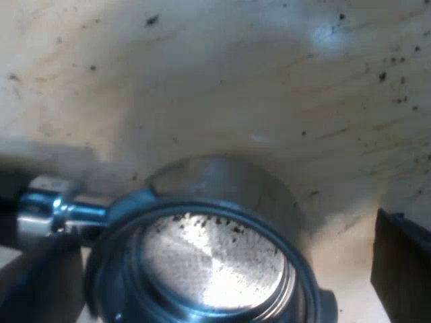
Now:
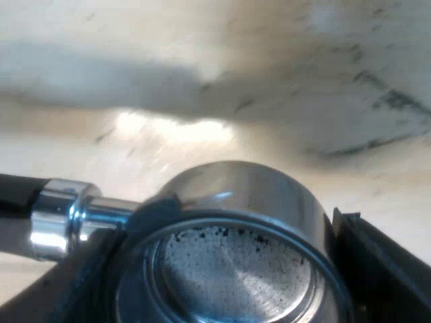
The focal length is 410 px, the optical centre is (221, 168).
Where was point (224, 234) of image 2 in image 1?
moved
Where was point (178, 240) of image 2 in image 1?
moved
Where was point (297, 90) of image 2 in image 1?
[412, 190]
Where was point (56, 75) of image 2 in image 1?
hidden
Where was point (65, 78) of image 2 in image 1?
hidden
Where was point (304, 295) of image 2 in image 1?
moved
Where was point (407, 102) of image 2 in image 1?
out of view
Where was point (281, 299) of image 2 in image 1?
moved
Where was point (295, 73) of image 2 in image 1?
[401, 170]
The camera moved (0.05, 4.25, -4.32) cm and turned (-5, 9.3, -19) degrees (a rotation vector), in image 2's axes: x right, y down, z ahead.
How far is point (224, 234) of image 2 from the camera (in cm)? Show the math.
In image 1: it moved, so can't triangulate
Estimated depth: about 10.8 cm
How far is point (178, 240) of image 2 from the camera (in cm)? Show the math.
In image 1: it moved, so can't triangulate
Estimated depth: about 11.2 cm
